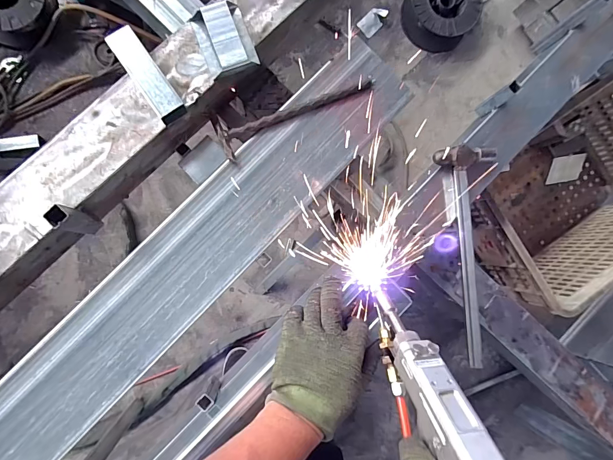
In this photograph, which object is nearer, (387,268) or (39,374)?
(387,268)

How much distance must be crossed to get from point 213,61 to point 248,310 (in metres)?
0.877

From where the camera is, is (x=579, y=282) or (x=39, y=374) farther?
(x=579, y=282)

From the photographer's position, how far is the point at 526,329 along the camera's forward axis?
0.693m

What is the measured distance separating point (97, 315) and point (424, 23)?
1333 mm

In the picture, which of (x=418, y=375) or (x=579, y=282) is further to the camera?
(x=579, y=282)

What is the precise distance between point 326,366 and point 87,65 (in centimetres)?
129.1

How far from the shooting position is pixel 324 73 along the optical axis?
60.9 centimetres

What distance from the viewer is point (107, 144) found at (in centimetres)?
50.5

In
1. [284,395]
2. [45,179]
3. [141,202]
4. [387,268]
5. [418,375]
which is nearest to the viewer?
[418,375]

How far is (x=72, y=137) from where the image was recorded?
1.637 ft

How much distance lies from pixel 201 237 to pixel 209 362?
0.787 metres

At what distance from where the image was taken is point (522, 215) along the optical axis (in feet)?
3.321

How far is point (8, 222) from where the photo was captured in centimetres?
48.3

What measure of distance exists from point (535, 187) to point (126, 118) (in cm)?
102.2

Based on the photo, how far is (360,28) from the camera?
1.339 meters

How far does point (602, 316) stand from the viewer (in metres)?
0.985

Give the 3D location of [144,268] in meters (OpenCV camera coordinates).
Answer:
(-0.257, 0.062, 0.546)

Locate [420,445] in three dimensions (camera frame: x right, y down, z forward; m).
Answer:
(0.095, 0.181, 0.295)

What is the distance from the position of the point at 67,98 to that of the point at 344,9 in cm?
100.9

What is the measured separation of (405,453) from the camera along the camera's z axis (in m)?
0.295

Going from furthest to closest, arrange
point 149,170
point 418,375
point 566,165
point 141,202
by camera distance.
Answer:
point 141,202
point 566,165
point 149,170
point 418,375

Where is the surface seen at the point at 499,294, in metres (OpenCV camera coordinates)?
(0.363, 0.123, 0.684)
